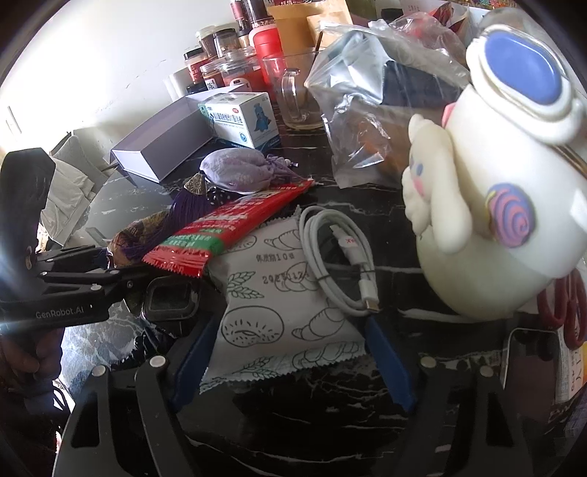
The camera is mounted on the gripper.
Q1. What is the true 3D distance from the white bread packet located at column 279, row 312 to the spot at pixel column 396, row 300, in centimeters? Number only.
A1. 7.8

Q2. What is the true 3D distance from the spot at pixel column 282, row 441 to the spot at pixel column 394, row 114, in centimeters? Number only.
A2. 19.5

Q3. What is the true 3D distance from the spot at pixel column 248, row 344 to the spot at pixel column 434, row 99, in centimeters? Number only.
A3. 15.4

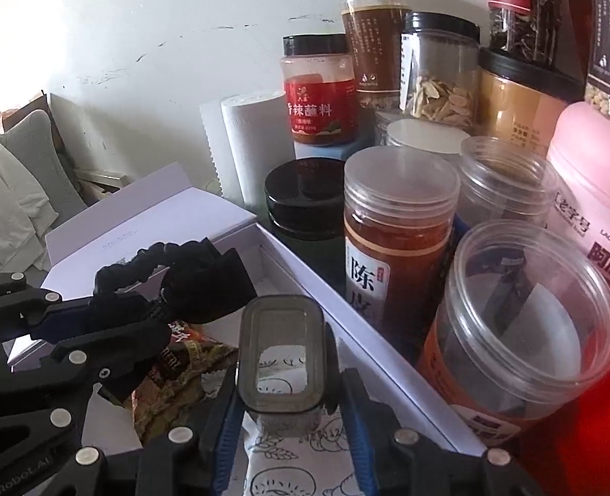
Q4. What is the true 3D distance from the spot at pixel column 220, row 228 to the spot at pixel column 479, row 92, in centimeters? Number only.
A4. 21.4

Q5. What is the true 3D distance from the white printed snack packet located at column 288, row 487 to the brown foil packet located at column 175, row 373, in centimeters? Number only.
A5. 8.3

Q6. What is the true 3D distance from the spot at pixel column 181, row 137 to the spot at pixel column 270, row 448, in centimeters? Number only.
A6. 50.4

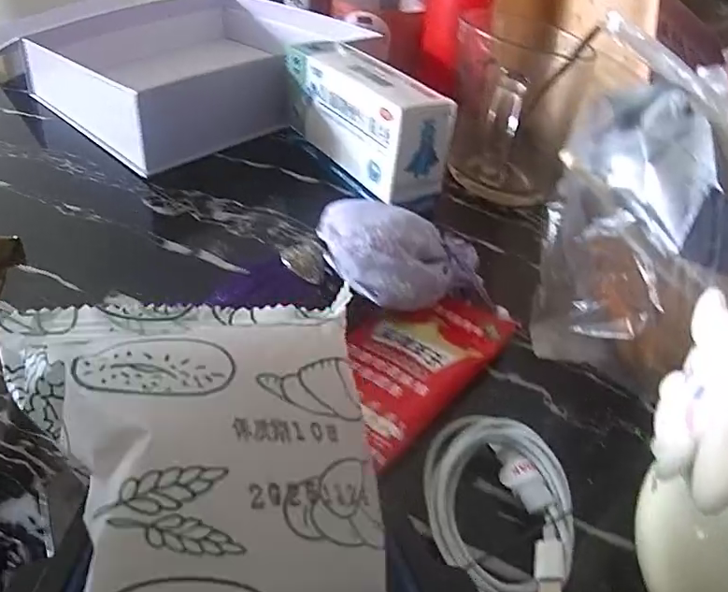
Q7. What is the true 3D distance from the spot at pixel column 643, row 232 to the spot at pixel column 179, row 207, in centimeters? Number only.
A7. 24.1

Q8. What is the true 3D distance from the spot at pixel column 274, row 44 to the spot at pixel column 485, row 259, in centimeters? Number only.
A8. 29.2

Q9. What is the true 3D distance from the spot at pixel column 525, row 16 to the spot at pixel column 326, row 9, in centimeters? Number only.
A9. 18.2

